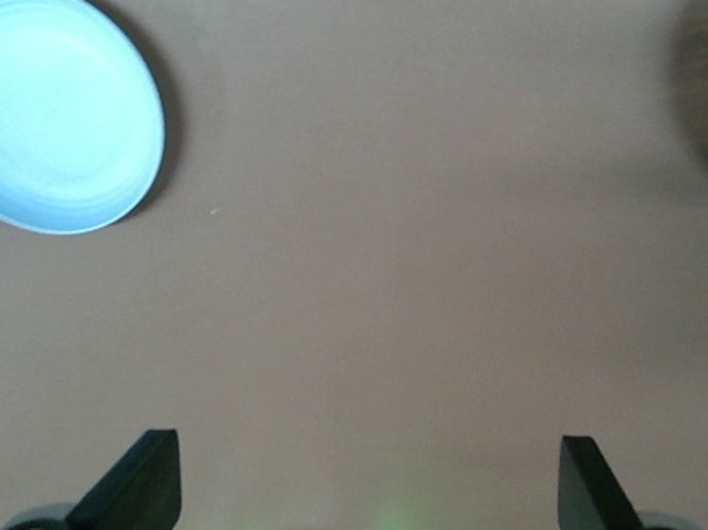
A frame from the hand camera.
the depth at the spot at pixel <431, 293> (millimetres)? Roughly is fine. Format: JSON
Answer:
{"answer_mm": 567}
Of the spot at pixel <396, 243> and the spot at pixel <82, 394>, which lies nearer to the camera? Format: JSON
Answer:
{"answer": "spot at pixel <396, 243>"}
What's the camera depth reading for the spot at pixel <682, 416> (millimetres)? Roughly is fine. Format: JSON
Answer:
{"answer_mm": 587}
